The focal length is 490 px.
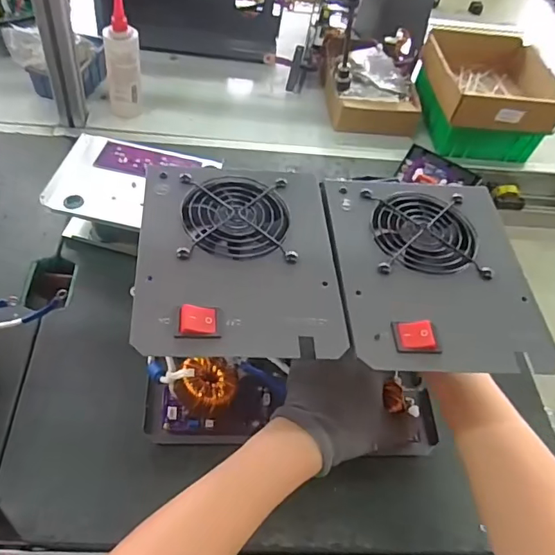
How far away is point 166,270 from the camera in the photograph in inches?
13.75

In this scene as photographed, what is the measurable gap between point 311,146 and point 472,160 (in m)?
0.277

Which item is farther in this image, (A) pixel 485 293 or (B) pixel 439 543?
(B) pixel 439 543

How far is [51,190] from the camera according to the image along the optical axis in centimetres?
59.1

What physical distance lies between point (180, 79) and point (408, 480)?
0.809 m

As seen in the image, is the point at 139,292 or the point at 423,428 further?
the point at 423,428

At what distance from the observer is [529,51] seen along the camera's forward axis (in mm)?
872

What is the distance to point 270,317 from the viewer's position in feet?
1.118

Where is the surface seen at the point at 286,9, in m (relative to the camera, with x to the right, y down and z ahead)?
(0.012, -0.508, 0.965)

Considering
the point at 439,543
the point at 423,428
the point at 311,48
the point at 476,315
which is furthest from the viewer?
the point at 311,48

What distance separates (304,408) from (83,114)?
0.620 m

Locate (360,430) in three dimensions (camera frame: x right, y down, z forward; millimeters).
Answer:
(72, 135, 429)

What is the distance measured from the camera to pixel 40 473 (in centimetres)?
44.8

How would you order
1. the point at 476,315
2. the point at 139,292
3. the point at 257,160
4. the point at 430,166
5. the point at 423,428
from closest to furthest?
the point at 139,292 < the point at 476,315 < the point at 423,428 < the point at 430,166 < the point at 257,160

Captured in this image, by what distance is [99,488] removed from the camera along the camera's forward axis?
1.475ft

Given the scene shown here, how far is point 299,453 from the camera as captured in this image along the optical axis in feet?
1.299

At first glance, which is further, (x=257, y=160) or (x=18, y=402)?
(x=257, y=160)

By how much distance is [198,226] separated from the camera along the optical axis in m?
0.378

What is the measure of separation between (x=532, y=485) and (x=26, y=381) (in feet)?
1.586

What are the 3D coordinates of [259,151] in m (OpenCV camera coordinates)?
(-0.032, -0.201, 0.798)

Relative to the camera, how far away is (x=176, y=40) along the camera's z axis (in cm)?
98.0

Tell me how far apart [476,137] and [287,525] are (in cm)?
68.4

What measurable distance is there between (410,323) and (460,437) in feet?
0.434
